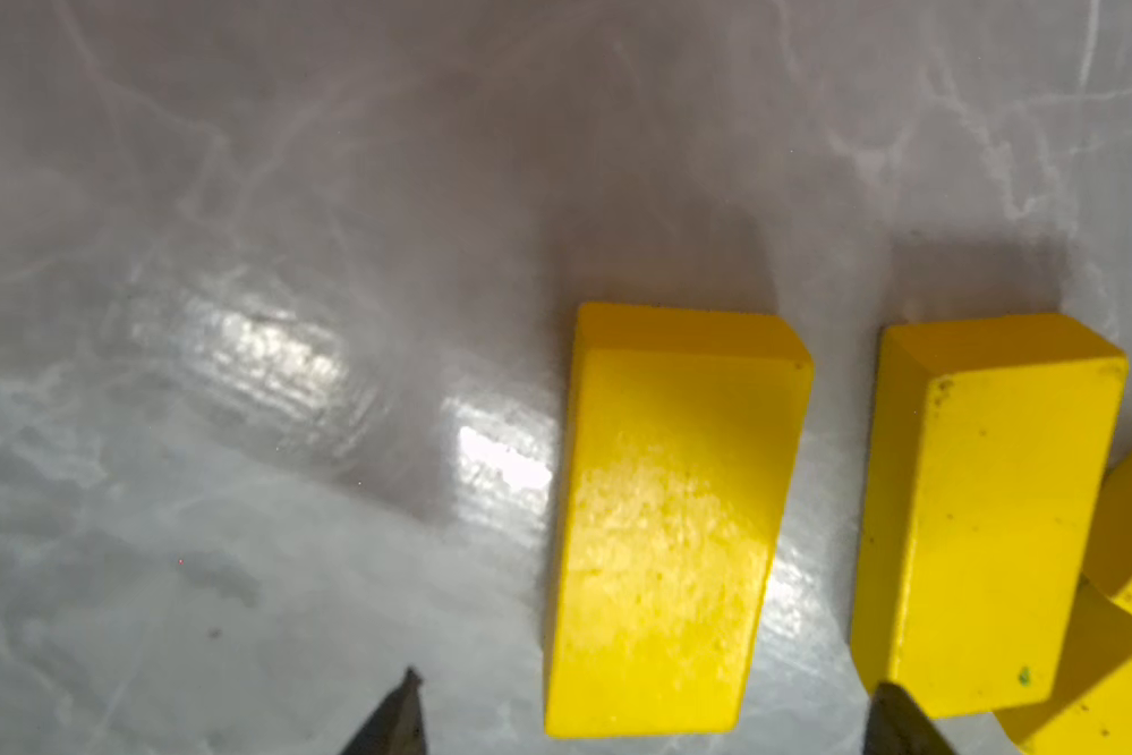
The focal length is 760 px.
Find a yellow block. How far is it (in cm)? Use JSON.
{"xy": [687, 386], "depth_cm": 9.4}
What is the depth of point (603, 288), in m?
0.103
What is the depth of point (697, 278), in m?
0.105
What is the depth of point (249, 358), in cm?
9.9
